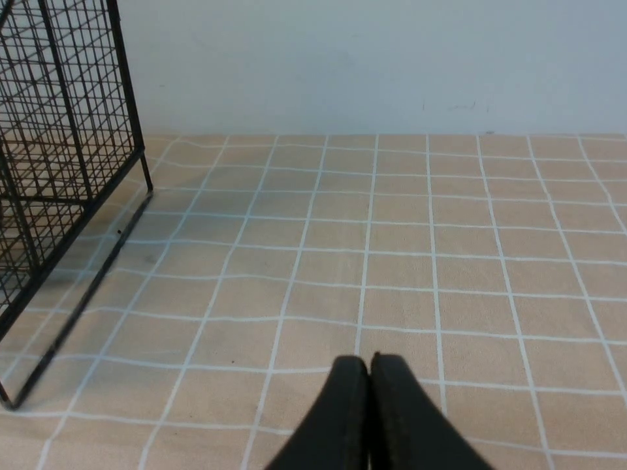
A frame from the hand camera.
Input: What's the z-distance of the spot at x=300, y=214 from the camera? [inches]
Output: 19 inches
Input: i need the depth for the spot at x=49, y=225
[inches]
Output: 18 inches
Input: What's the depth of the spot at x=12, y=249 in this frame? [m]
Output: 0.45 metres
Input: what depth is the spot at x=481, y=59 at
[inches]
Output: 22 inches
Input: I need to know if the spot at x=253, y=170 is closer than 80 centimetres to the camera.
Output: yes
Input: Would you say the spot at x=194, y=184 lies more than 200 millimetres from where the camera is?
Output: yes
